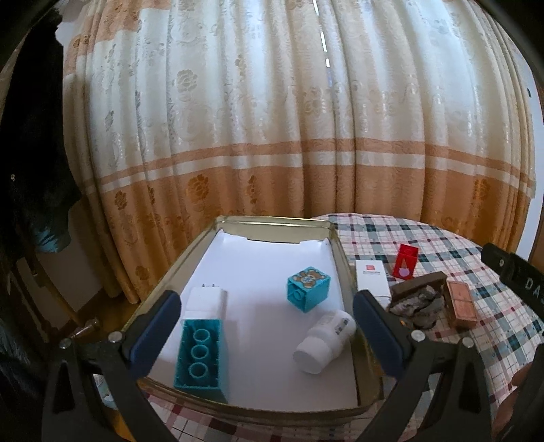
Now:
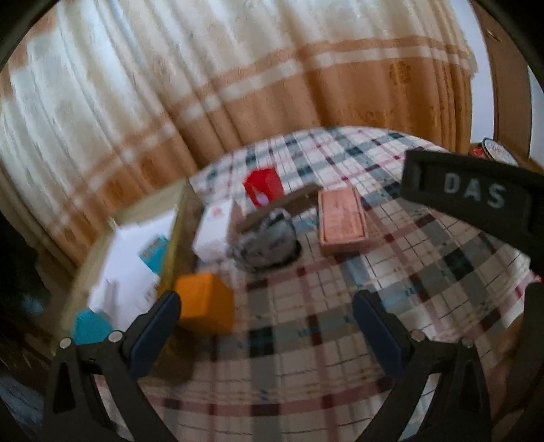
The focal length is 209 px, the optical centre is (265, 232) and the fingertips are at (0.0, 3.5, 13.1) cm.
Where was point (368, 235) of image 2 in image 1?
[477, 318]
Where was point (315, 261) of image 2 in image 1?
[444, 329]
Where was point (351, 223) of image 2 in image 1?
[469, 308]
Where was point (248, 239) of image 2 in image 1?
[416, 302]
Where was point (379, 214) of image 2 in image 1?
[476, 306]
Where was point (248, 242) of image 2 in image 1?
[418, 304]
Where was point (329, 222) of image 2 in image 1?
[457, 304]
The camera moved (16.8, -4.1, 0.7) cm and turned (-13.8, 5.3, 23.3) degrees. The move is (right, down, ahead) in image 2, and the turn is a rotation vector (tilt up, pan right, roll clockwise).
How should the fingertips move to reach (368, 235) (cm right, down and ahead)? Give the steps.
Same point in image 1: (477, 318)
Lens distortion: too large to triangulate
Depth ≈ 15.5 cm
Right of the camera ≈ 8.3 cm
Down from the camera ≈ 0.2 cm
From the fingertips = (right, down, depth) − fingertips = (8.3, 0.2, 15.5) − (0.0, 3.5, 13.1) = (8.3, -3.3, 2.4) cm
Is that point where the fingertips would close? no
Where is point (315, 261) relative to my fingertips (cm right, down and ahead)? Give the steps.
Same point in image 1: (444, 329)
Lens distortion: too large to triangulate
Depth ≈ 17.7 cm
Right of the camera = (x − centre x) × depth ÷ focal length = (315 − 265) × 17.7 ÷ 209 = 4.2 cm
Down from the camera = (y − centre y) × depth ÷ focal length = (261 − 232) × 17.7 ÷ 209 = 2.5 cm
From the fingertips = (right, down, depth) − fingertips = (4.2, 2.5, 17.7) − (0.0, 3.5, 13.1) = (4.2, -1.0, 4.6) cm
Is that point where the fingertips would close? no
